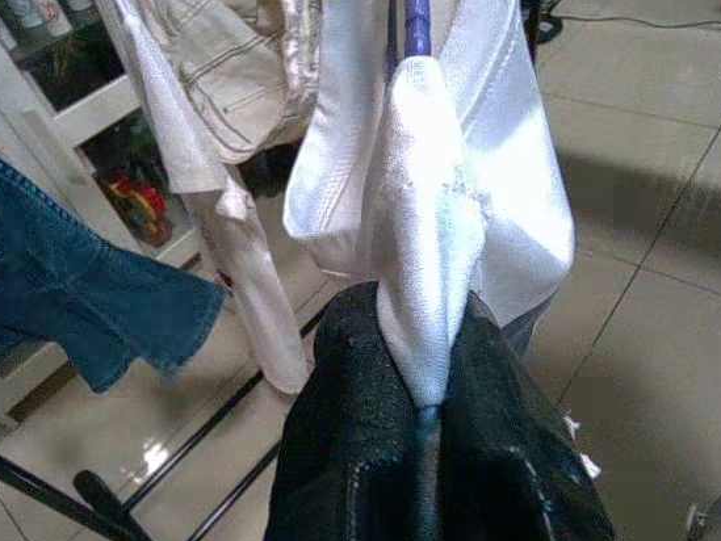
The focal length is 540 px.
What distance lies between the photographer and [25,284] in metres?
0.451

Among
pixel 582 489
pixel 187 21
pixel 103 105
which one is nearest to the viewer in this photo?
pixel 582 489

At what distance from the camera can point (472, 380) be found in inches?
2.50

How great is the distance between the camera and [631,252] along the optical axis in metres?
1.116

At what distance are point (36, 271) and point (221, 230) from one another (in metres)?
0.215

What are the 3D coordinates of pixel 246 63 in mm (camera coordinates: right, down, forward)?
(-150, -271, 697)

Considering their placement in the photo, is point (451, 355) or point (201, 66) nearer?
point (451, 355)

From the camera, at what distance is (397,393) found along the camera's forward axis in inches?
2.52

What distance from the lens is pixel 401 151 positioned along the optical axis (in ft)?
0.246

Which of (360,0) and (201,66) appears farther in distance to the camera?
(201,66)

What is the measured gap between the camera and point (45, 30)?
0.886m

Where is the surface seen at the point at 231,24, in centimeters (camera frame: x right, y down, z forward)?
(-16.1, -30.9, 66.6)

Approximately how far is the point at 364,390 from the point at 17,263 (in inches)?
18.15

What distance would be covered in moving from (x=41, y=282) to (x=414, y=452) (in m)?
0.470

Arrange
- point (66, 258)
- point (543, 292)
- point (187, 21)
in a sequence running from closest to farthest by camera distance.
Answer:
point (543, 292) < point (66, 258) < point (187, 21)

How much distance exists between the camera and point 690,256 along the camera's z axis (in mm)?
1078

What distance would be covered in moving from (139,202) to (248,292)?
615mm

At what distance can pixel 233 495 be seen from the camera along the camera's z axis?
2.852 ft

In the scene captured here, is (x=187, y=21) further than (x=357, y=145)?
Yes

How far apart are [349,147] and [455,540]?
4.69 inches

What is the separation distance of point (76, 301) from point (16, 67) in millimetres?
572

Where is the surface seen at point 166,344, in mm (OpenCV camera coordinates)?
(-172, 66, 469)

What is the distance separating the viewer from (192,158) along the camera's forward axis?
18.54 inches
